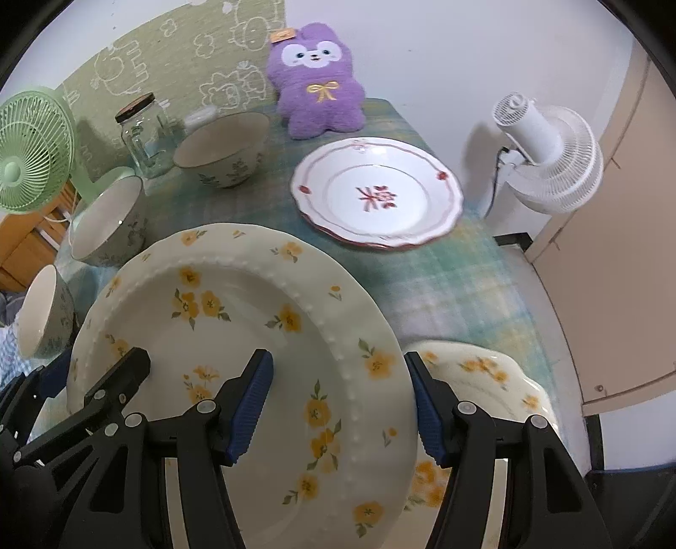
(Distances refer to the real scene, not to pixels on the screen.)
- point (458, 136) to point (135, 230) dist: 700 mm.
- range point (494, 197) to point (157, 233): 673 mm.
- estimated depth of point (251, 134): 289 mm.
